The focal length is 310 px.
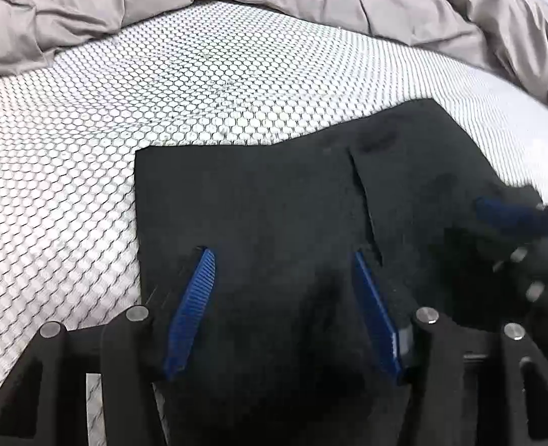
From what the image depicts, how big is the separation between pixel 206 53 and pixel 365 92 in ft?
0.591

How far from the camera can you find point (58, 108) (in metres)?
0.217

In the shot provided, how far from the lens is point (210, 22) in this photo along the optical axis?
1.098 ft

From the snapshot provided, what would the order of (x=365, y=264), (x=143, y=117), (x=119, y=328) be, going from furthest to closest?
(x=143, y=117) → (x=365, y=264) → (x=119, y=328)

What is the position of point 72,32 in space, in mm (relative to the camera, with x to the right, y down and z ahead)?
(-242, -212, 260)

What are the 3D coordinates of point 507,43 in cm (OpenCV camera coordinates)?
(44.1, -31.7, 38.9)

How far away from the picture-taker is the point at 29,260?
0.146m

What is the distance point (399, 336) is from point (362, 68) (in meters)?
0.352

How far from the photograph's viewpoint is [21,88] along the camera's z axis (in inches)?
8.62

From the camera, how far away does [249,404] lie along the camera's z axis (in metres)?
0.100

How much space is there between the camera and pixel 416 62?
1.283 feet

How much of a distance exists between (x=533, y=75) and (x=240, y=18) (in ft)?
1.771

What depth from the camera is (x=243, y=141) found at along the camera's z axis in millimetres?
235

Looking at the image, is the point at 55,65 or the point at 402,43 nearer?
the point at 55,65

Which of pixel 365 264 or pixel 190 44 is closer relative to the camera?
pixel 365 264

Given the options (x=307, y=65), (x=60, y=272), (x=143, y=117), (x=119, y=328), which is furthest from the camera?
(x=307, y=65)

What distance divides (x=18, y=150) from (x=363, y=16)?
47.3cm

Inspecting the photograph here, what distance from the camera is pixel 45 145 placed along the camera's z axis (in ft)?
0.635

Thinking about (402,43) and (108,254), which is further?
(402,43)

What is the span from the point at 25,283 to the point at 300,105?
26.2 centimetres

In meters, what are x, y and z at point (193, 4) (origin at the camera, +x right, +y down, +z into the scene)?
(-0.119, -0.306, 0.357)

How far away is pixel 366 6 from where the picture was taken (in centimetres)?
38.0

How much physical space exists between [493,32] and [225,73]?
1.706 ft
